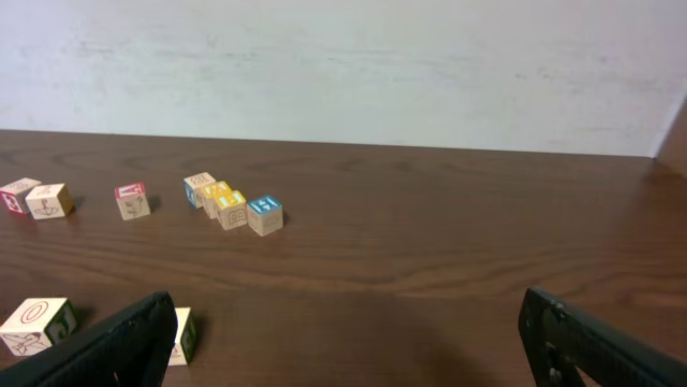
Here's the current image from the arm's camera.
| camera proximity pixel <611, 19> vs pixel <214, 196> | pixel <214, 196> |
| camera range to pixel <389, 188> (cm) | 48.0 |
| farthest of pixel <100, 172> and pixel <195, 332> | pixel <100, 172> |
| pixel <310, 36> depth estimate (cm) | 51.8 |
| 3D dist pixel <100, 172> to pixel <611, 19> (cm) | 76.2 |
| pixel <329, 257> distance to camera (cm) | 35.8 |
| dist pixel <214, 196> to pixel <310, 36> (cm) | 28.5 |
